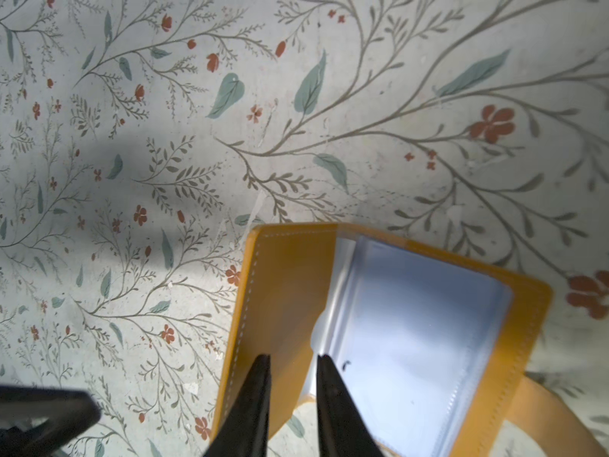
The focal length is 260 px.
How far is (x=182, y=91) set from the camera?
0.598 ft

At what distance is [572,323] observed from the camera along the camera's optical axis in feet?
0.362

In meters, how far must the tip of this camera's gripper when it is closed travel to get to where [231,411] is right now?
0.031

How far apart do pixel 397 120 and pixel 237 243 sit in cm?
11.9

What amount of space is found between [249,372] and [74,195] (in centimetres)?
28.3

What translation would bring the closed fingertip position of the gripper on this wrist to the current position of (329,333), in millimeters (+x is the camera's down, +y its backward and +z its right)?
(5, -46, 18)

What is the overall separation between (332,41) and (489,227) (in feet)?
0.387

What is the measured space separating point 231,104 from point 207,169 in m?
0.044

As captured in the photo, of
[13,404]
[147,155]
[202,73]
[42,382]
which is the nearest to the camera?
[13,404]

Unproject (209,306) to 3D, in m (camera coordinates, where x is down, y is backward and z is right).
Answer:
(0.054, -0.188, -0.071)

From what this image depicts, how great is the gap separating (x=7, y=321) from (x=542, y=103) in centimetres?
58.2

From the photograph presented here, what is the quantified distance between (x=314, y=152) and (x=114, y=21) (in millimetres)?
214

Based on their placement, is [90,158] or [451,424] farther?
[90,158]

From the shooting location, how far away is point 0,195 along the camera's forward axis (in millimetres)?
318

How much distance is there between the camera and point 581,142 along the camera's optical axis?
0.104 m

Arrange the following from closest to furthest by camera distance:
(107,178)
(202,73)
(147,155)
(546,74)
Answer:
(546,74), (202,73), (147,155), (107,178)

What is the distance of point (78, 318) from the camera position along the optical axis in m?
0.264

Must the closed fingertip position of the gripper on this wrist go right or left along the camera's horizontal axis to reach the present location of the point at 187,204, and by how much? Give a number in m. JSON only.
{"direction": "left", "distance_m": 0.084}

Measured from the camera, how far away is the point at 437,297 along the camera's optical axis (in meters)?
0.122

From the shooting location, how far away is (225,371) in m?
0.086

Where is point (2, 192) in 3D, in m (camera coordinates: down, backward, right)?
(-0.044, -0.316, -0.396)

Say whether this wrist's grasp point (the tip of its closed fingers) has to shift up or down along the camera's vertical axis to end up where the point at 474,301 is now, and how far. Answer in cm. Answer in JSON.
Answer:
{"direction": "up", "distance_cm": 1.8}

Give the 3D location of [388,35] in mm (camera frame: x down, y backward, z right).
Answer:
(-90, -127, 42)

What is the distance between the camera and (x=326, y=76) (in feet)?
0.462

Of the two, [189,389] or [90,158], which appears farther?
[90,158]

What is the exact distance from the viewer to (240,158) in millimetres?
167

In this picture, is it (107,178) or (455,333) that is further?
(107,178)
